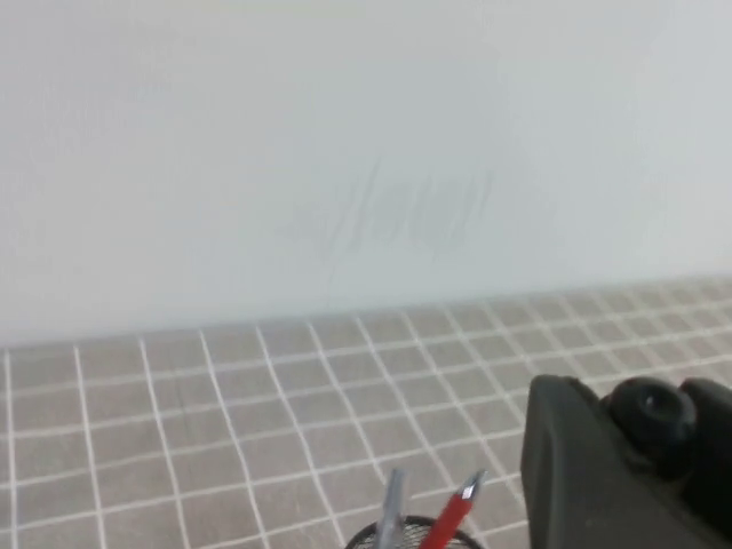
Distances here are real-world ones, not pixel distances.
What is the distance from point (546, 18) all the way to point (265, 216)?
296 mm

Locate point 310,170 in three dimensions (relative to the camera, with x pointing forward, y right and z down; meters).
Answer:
(0.599, -0.049, -0.096)

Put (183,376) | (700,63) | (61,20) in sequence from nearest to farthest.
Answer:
(61,20) < (183,376) < (700,63)

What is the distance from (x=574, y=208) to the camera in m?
0.757

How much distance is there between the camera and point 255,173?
580 mm

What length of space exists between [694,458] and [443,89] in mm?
538

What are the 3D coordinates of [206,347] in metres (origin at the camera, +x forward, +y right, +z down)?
(0.650, -0.150, 0.061)

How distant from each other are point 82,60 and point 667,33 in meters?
0.520

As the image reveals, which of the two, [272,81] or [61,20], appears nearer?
[61,20]

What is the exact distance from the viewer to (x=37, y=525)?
0.469 metres

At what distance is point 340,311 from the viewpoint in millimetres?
710

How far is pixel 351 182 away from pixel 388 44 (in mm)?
124

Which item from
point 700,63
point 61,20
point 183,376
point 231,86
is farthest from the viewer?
point 700,63

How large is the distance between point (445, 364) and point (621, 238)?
0.285 metres

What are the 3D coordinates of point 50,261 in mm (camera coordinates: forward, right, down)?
(557, -252, -16)

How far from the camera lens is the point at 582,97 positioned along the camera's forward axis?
671 mm

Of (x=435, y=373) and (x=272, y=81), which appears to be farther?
(x=435, y=373)

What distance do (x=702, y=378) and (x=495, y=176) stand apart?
313 millimetres

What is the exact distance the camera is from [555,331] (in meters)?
0.773

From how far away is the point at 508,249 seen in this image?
0.755 metres

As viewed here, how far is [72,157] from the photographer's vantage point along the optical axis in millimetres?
514

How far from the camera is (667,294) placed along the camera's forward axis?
2.914ft
